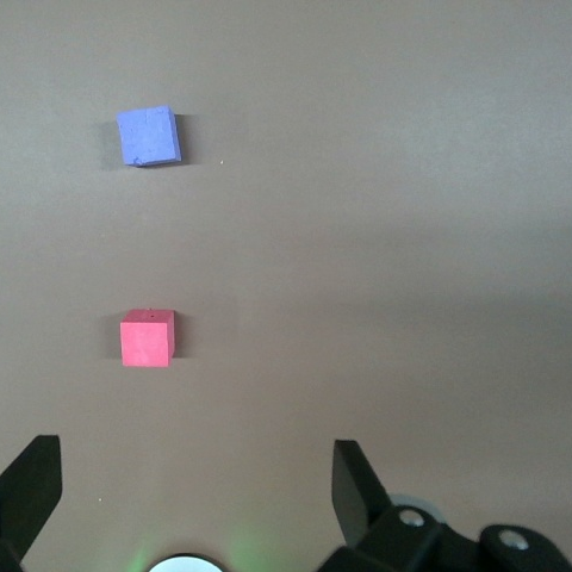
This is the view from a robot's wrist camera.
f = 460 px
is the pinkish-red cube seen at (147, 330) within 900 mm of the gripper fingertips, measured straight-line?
yes
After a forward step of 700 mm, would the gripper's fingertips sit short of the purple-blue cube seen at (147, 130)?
no
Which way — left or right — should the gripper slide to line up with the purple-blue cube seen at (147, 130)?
left
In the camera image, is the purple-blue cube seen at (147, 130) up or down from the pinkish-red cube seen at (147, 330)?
up
